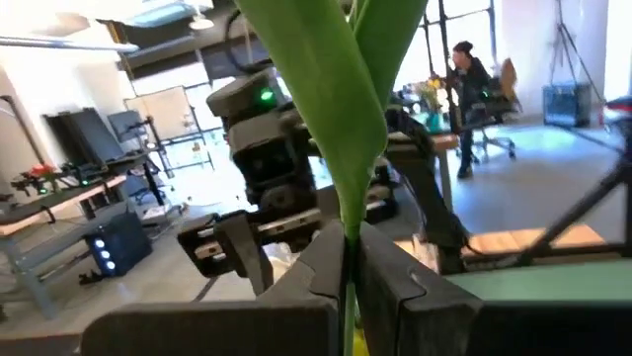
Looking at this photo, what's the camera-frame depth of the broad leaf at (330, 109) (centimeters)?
8.1 cm

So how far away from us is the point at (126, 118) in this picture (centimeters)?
354.0 cm

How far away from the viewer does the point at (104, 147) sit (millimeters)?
3412 mm

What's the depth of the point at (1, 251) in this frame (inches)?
97.4 in

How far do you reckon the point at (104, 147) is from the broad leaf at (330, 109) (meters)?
4.072 m

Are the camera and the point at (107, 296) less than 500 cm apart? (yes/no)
yes

